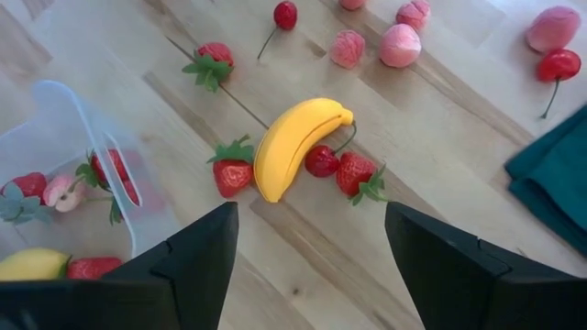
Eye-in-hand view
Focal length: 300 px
The point at (572,236) vs the point at (465,58): is the first one farther from the camera? Answer yes or no. Answer: No.
Order the point at (22,277) and the point at (235,215) by distance to the camera: which is closest? Answer: The point at (235,215).
How far does the camera sit from the point at (103,269)? Answer: 22.1cm.
